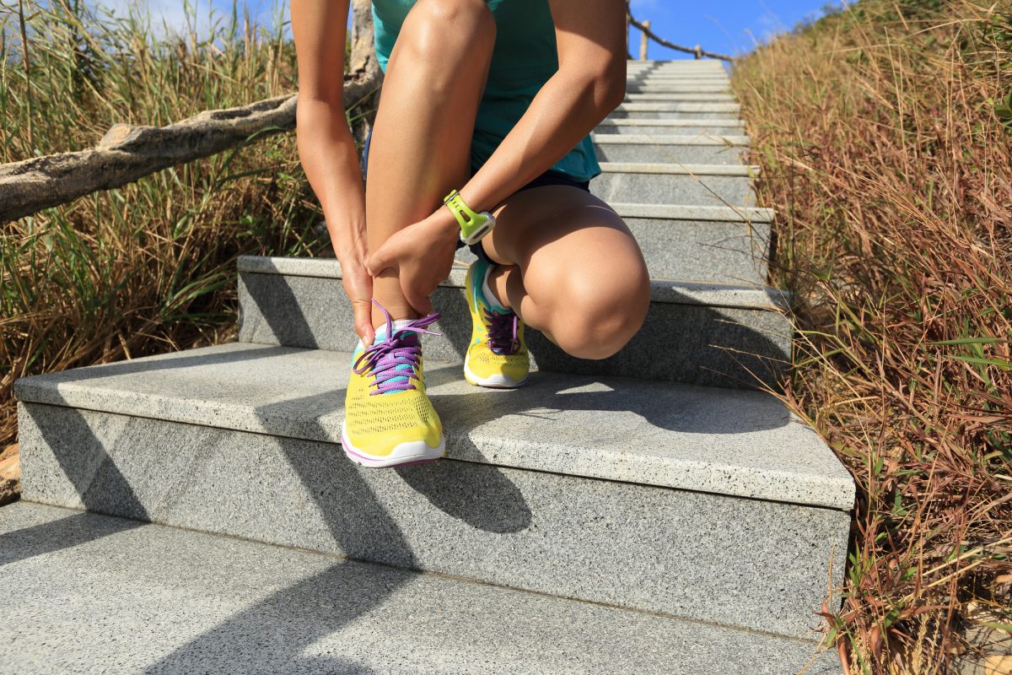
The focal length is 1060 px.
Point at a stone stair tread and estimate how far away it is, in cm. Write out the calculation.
Pixel: (487, 421)
Edge pixels: (26, 379), (834, 457)
Apparent span = sqrt((834 - 26)^2 + (457 - 379)^2) = 812 px
Physical span: about 90.3 cm
Depth = focal length * physical span / apparent span = 1060 * 90.3 / 812 = 117.9 cm
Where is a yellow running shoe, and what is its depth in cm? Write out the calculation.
Pixel: (391, 400)
Edge pixels: (388, 313), (388, 465)
Apparent span = 465 - 313 = 152 px
Physical span: about 15.4 cm
Depth = focal length * physical span / apparent span = 1060 * 15.4 / 152 = 107.4 cm
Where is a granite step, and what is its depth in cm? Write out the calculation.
Pixel: (471, 506)
Edge pixels: (21, 421), (847, 524)
Apparent span = sqrt((847 - 21)^2 + (524 - 421)^2) = 832 px
Physical span: about 88.8 cm
Depth = focal length * physical span / apparent span = 1060 * 88.8 / 832 = 113.1 cm
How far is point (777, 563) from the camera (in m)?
1.02
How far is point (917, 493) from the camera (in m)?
1.03
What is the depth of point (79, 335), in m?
1.50
